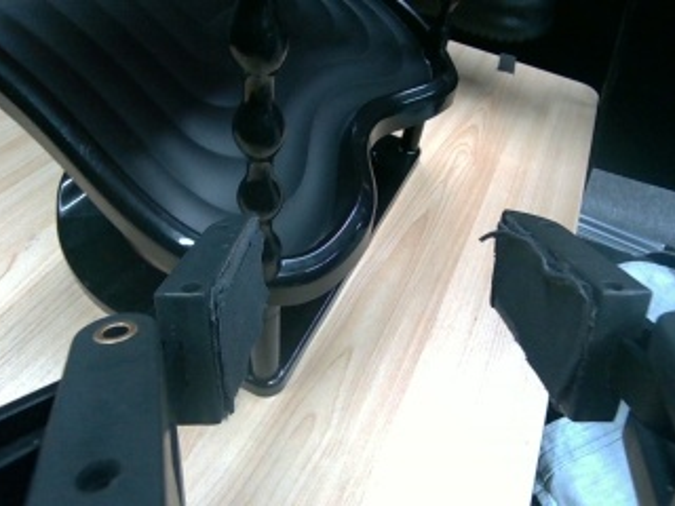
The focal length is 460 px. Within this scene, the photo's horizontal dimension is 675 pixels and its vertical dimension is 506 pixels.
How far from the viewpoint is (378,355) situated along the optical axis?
29.3 centimetres

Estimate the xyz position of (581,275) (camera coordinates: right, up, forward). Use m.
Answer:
(0.044, -0.004, 0.081)

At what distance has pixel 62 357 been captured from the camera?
0.882 feet

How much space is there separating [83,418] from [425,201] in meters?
0.357

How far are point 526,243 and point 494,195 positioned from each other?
0.331 meters

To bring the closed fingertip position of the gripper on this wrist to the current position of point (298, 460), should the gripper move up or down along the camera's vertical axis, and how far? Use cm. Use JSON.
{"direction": "down", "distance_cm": 11.0}

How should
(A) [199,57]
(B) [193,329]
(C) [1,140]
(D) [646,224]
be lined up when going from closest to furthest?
(B) [193,329], (A) [199,57], (C) [1,140], (D) [646,224]

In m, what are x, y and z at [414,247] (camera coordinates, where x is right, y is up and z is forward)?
(0.060, 0.004, 0.356)

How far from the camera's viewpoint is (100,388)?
6.2 centimetres

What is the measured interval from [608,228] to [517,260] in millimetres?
1439

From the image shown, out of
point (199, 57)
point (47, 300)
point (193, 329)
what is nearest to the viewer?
point (193, 329)

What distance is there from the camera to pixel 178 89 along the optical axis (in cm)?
21.7

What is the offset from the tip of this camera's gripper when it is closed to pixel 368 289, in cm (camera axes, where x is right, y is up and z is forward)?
(1.0, -2.4, 21.4)

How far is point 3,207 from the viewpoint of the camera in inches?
13.22

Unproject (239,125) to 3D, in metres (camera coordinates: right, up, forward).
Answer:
(-0.029, 0.038, 0.138)

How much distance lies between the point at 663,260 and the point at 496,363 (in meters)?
0.284

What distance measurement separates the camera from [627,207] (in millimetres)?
1401

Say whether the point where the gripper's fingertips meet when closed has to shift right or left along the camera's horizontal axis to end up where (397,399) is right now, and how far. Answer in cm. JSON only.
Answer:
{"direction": "right", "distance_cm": 2.4}

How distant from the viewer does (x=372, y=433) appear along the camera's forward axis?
0.260 meters

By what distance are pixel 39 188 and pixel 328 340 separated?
25.2cm

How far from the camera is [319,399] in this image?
0.270 m

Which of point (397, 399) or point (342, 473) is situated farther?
point (397, 399)

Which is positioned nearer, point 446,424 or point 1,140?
point 446,424

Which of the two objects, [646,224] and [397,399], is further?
[646,224]

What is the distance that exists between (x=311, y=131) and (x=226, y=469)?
0.186 meters

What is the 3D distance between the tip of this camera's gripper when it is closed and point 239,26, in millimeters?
71

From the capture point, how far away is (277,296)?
7.74 inches
